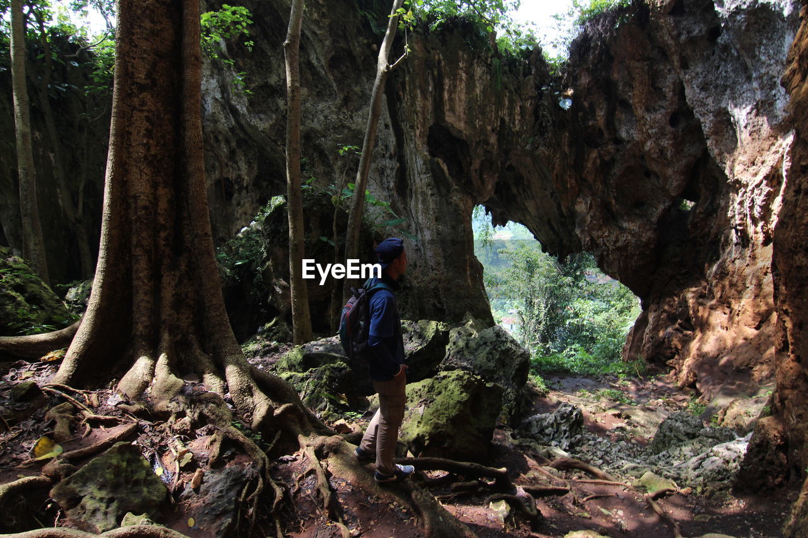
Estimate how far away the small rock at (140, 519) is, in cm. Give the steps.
Edges: (120, 525), (155, 522)
Actual size ≈ 17.4 cm
Size in the image = √((155 - 120)² + (525 - 522)²) = 35 px
Focal length ≈ 430 px
Depth = focal length × actual size / size in the image = 430 × 17.4 / 35 = 213.8 cm
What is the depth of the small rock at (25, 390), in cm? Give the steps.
Edges: (9, 396), (40, 387)
Actual size ≈ 21.6 cm
Size in the image = √((40 - 9)² + (396 - 387)²) = 32 px
Depth = focal length × actual size / size in the image = 430 × 21.6 / 32 = 290.2 cm
